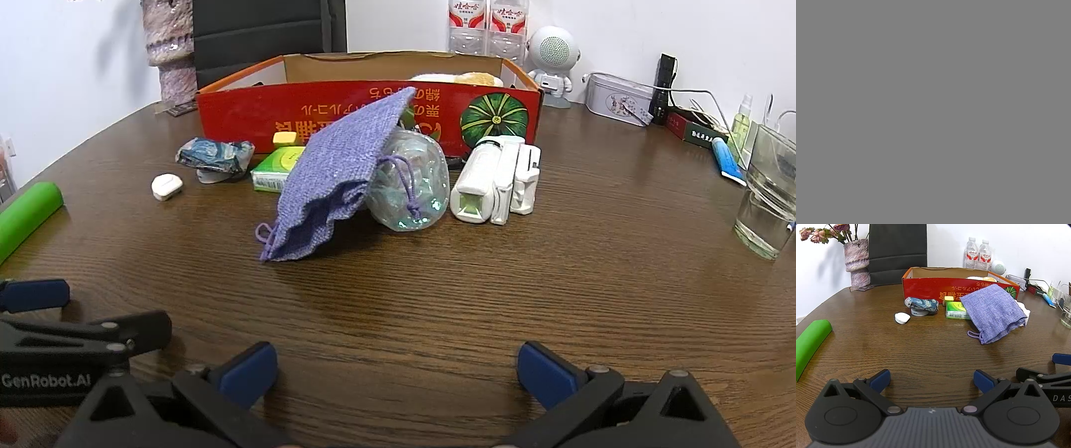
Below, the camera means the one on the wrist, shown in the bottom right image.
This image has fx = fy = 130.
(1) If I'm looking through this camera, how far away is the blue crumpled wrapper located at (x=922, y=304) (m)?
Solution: 0.274 meters
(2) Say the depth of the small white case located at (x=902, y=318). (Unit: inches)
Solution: 9.6 inches
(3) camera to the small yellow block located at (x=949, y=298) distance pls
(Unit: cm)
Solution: 28.6 centimeters
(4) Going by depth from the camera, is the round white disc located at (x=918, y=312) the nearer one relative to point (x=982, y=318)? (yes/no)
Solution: no
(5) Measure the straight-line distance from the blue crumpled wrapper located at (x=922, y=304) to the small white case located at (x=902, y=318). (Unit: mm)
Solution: 57 millimeters
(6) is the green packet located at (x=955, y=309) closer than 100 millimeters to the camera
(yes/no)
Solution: no
